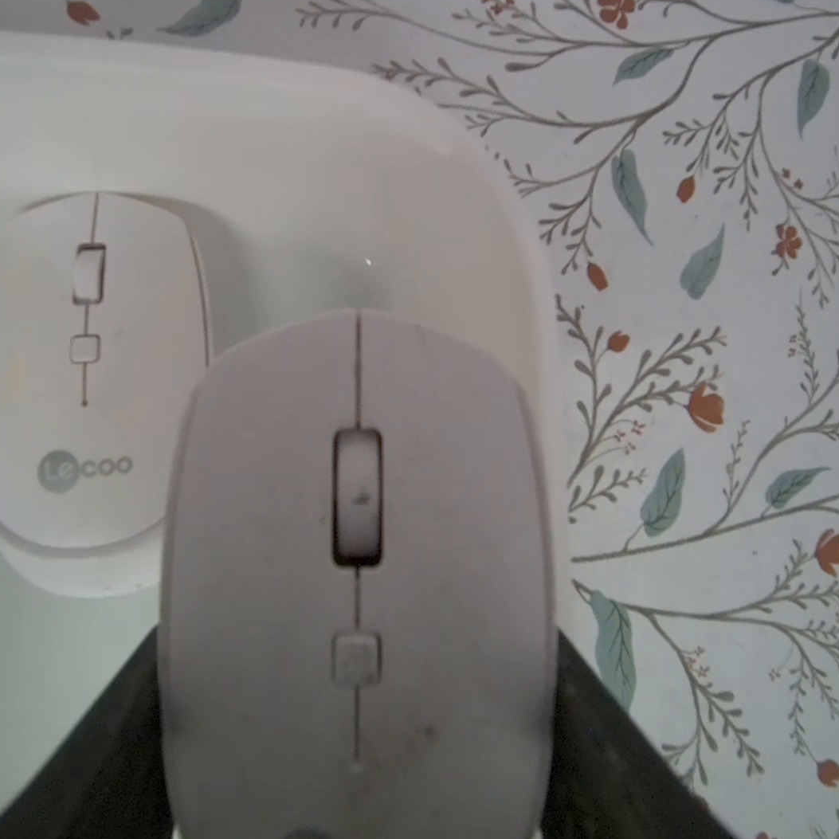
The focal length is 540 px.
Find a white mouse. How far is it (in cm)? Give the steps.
Pixel: (355, 661)
Edges: (163, 577), (551, 577)
Span in pixels = 551 - 163 = 388 px
True span: about 5.5 cm
Distance from the camera = focal length * true span / span in pixels = 540 * 5.5 / 388 = 7.7 cm
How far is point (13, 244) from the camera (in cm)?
13.5
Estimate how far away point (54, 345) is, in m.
0.13
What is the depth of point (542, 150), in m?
0.20
